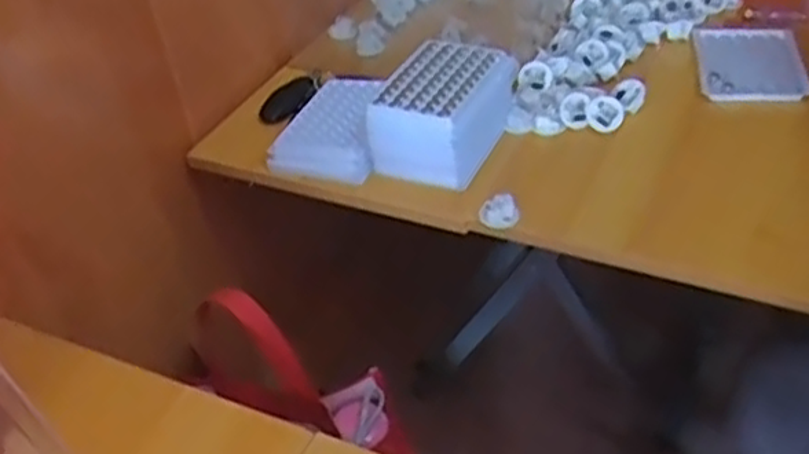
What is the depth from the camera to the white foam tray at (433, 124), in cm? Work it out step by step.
Opposite edges: (367, 108), (511, 107)
Actual size across the view ~ 13.1 cm
Size in the image = sqrt((511 - 367)**2 + (108 - 107)**2) = 144 px
Focal length ~ 850 px
Depth = focal length * actual size / size in the image = 850 * 13.1 / 144 = 77.3 cm
